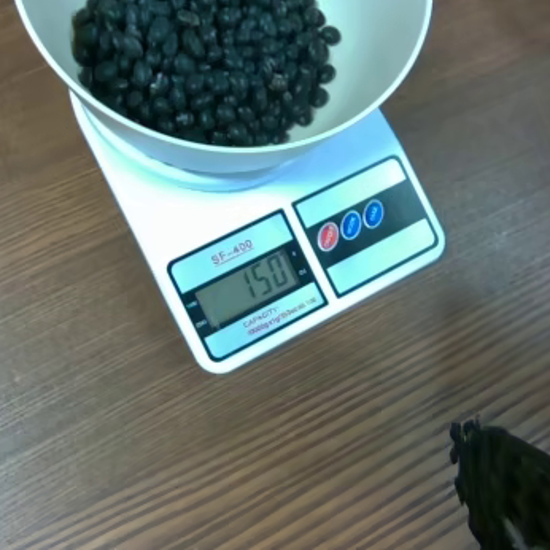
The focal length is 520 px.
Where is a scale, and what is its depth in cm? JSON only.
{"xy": [277, 242], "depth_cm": 26.8}
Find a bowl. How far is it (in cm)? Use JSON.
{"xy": [375, 8], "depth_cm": 24.2}
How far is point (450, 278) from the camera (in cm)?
29.8
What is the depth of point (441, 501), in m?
0.273
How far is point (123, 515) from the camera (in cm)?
25.3
